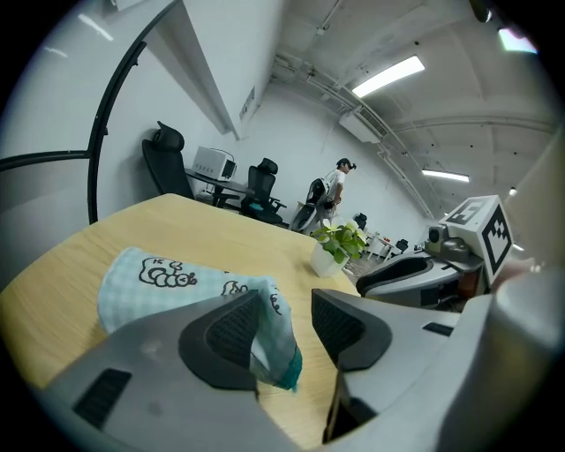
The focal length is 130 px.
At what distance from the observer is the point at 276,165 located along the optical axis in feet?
6.366

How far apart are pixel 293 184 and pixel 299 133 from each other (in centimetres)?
116.4

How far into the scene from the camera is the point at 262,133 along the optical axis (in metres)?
2.461

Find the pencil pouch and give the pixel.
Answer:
(162, 279)

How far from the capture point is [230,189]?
1.071 m

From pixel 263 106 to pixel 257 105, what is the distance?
0.566 feet

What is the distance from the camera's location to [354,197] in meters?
3.391

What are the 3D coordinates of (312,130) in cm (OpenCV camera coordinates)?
(59.9, -214.7, 260.6)

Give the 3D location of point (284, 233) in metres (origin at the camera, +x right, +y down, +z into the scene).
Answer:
(-0.002, 0.029, 0.476)

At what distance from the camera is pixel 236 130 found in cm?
181.1

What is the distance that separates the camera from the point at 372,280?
13.5 cm

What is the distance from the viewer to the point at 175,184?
2.351 feet

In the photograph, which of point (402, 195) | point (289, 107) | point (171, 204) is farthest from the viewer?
point (402, 195)

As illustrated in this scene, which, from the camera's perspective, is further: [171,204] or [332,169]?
[332,169]

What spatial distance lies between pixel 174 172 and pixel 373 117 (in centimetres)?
337.5

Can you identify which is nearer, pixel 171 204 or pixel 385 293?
pixel 385 293

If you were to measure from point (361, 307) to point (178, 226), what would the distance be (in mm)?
343

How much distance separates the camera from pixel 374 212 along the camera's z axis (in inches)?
146.32
